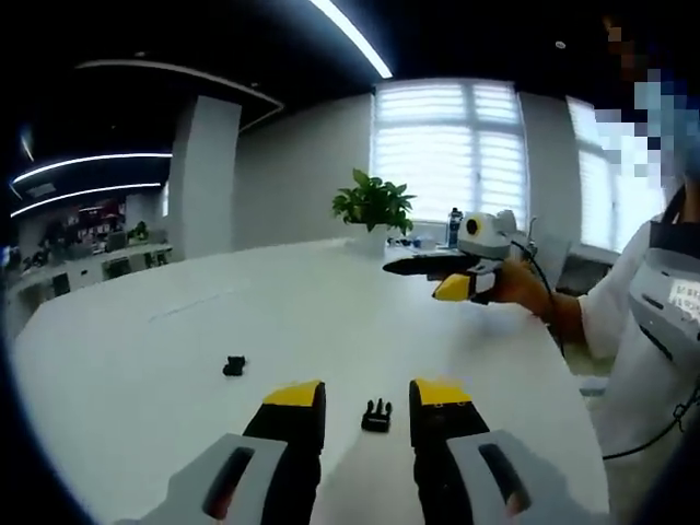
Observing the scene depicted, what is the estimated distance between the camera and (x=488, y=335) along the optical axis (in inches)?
10.98

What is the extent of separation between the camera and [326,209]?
2692mm

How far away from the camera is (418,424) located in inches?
2.91

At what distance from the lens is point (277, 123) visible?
2752 millimetres

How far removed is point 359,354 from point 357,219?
81.2cm

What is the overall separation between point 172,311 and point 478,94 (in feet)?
9.73

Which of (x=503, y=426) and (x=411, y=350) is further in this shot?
(x=411, y=350)

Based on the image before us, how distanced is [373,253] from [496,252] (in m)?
0.72

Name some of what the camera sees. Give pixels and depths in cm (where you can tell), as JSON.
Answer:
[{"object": "large white table", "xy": [142, 361]}, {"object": "dark bottle", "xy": [454, 228]}, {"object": "white column", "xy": [205, 175], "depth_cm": 206.1}, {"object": "potted green plant", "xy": [374, 203], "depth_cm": 96.9}]

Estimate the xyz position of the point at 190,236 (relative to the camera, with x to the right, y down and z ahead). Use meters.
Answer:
(-1.892, -0.440, 2.066)

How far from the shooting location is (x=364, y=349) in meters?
0.26

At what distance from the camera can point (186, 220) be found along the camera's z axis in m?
1.98

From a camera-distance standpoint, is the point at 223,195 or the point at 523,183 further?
the point at 223,195

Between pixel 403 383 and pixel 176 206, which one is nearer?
pixel 403 383

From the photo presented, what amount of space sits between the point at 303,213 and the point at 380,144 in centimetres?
127.7

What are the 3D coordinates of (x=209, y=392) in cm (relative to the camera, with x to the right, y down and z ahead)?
(-13.6, 10.4, 15.7)

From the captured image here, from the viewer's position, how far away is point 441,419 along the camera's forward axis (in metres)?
0.07

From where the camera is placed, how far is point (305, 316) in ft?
1.10
